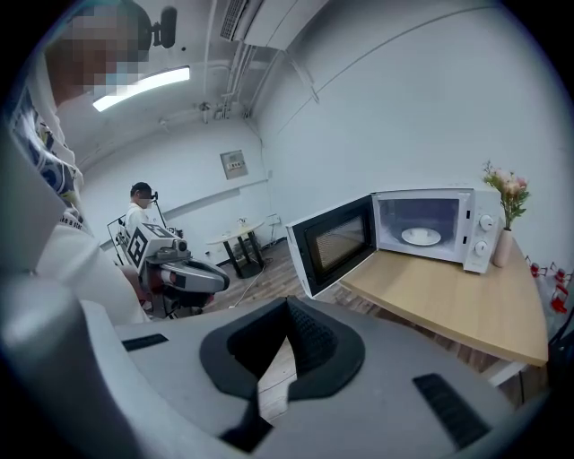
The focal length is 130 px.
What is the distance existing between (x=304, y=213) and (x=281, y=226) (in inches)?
40.32

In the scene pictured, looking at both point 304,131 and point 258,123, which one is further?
point 258,123

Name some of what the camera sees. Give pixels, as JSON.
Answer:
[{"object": "dish", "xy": [420, 236]}, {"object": "person", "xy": [138, 211]}]

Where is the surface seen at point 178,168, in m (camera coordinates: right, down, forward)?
(-2.020, -1.107, 1.950)

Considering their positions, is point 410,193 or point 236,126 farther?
point 236,126

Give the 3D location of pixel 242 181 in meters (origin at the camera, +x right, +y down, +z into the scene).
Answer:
(-0.930, -0.973, 2.585)

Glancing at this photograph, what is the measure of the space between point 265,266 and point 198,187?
1915mm

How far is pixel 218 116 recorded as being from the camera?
1994 mm

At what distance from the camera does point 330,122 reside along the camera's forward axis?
1.165 meters

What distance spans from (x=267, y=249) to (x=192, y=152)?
2452 millimetres

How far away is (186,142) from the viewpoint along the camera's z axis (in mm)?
1915

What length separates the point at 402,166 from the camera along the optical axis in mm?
818

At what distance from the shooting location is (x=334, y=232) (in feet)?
1.317

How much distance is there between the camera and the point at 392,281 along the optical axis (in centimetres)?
35.0

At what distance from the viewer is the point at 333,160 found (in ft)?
4.486

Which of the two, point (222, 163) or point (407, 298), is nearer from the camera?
point (407, 298)

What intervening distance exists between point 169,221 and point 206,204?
78.0 centimetres

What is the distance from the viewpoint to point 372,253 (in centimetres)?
49.7
